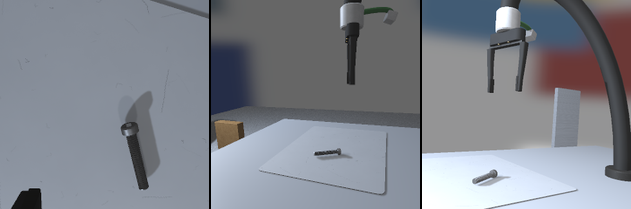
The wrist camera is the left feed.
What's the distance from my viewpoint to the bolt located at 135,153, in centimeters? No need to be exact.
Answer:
~39 cm
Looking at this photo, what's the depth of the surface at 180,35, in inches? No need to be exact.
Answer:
~14 in
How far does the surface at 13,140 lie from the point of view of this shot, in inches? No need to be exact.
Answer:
~16 in
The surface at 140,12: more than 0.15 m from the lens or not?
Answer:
yes
